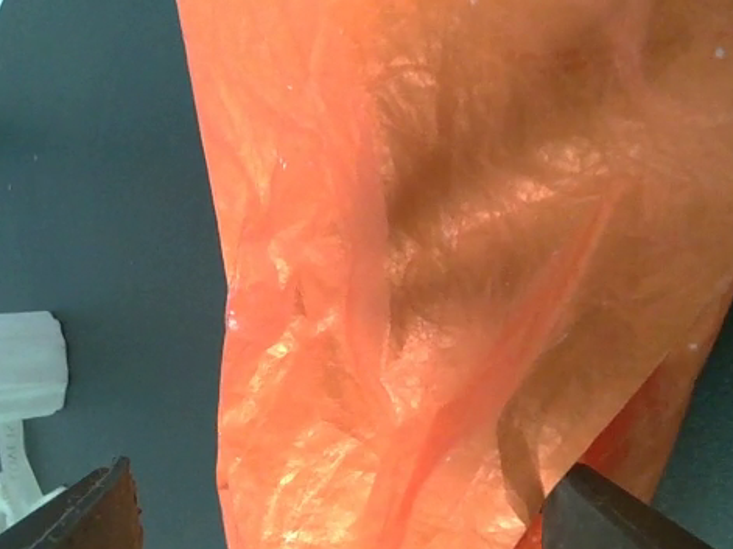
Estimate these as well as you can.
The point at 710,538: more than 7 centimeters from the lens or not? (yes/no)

yes

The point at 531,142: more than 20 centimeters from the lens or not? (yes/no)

no

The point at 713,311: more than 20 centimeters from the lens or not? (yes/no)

no

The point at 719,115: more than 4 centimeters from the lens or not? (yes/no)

yes

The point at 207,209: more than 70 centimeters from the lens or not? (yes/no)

no

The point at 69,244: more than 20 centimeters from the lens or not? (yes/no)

yes

